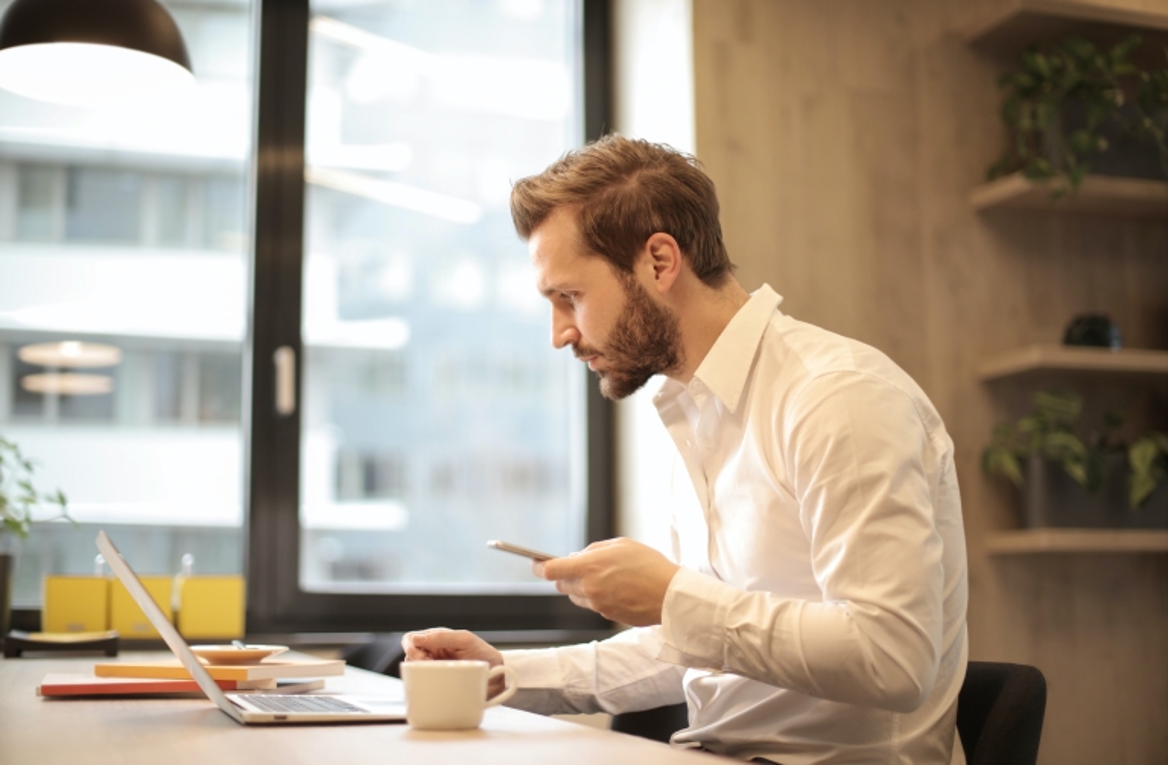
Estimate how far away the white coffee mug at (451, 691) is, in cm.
109.3
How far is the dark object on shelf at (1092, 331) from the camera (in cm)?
300.0
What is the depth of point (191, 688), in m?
1.456
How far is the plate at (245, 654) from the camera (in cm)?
161.5
